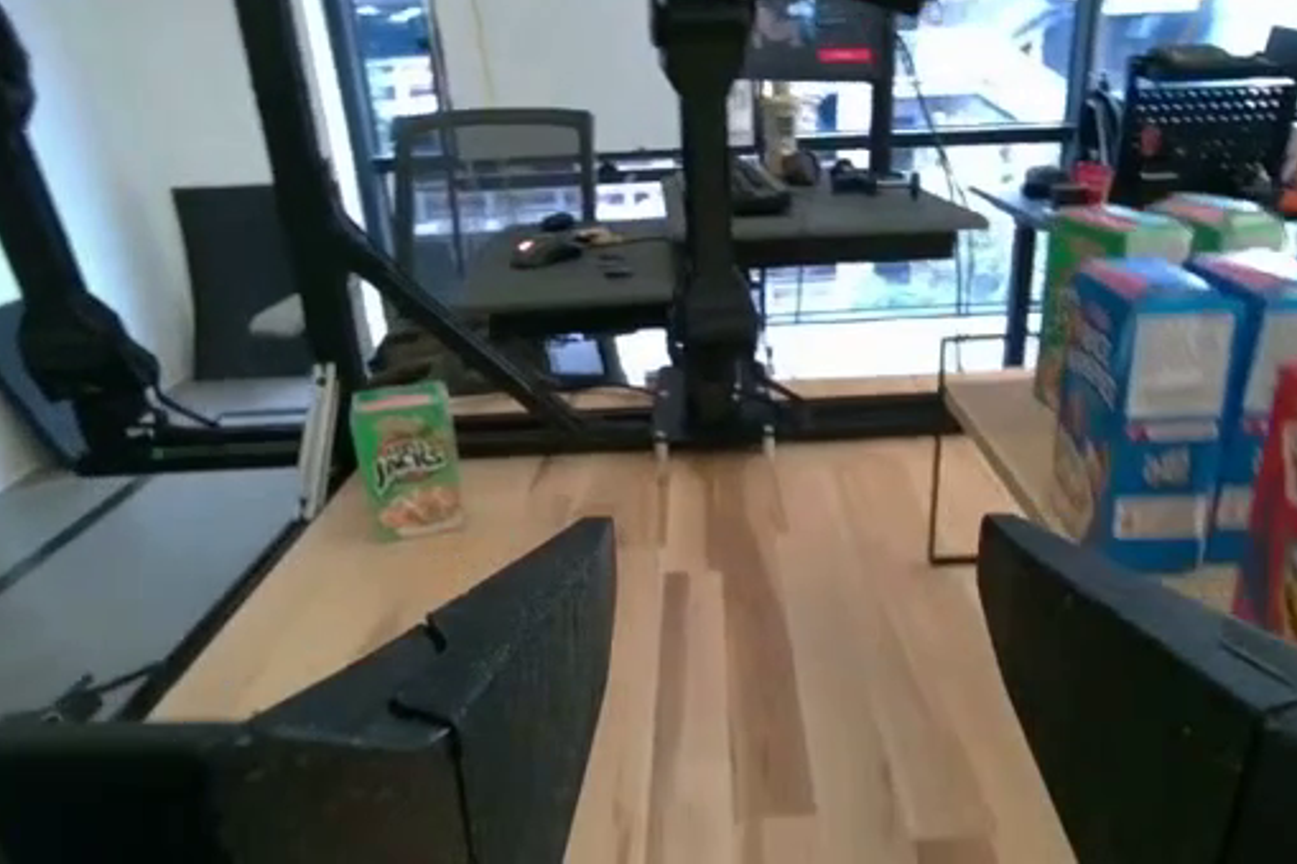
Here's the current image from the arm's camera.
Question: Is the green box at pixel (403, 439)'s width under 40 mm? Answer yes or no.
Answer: no

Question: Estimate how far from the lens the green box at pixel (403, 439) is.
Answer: 66 cm or so.

